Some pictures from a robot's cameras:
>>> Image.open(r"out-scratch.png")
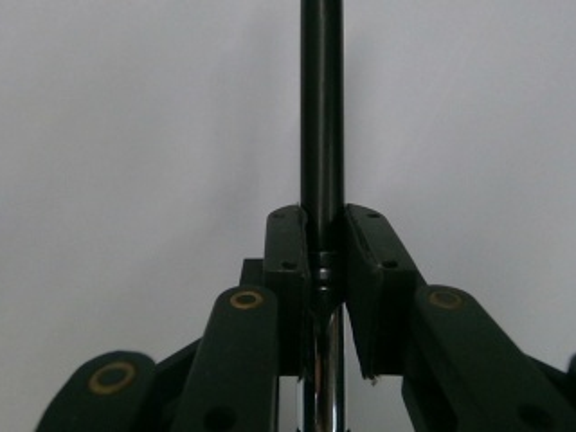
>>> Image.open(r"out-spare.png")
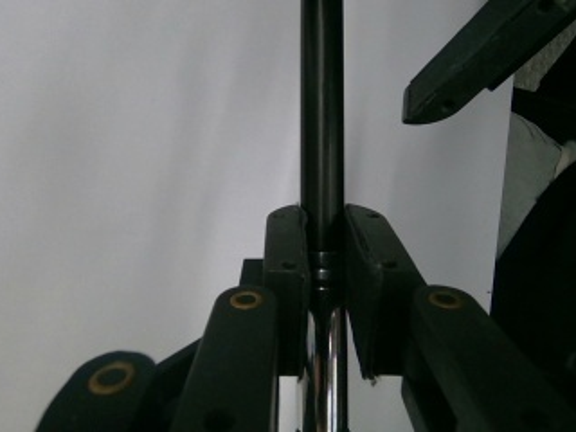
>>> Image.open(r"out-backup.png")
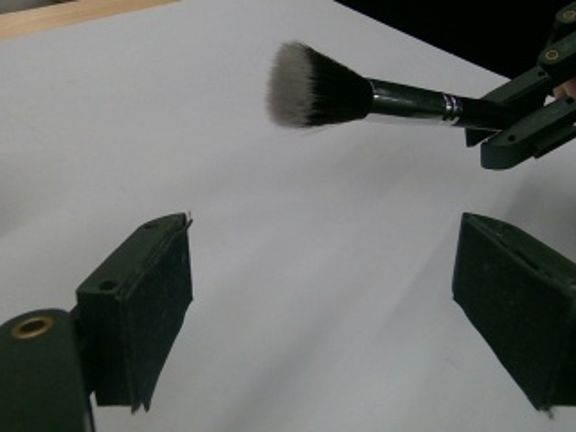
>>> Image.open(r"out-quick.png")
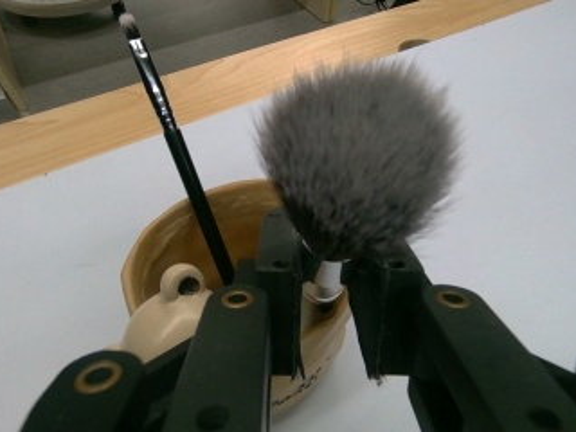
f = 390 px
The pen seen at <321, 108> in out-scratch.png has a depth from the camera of 8.8 cm.
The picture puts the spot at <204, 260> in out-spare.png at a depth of 19.9 cm.
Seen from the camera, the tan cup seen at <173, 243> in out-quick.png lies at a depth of 14.0 cm.
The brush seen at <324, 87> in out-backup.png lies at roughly 11.4 cm from the camera.
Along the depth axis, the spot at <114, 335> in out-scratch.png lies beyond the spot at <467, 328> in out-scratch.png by 7.1 cm.
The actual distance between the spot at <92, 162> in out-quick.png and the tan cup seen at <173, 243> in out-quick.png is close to 15.2 cm.
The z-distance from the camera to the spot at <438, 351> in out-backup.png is 20.8 cm.
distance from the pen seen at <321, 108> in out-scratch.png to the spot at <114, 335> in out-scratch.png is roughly 10.4 cm
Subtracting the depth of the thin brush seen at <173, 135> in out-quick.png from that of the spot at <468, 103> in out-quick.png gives 17.6 cm.
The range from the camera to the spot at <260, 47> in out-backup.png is 41.0 cm.
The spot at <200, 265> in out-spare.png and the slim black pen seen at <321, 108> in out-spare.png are 13.1 cm apart.
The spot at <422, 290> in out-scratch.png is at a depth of 7.2 cm.
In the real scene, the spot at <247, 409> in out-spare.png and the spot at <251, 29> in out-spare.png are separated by 22.4 cm, point to point.
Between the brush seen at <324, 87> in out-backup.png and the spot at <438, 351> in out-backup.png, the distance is 16.1 cm.
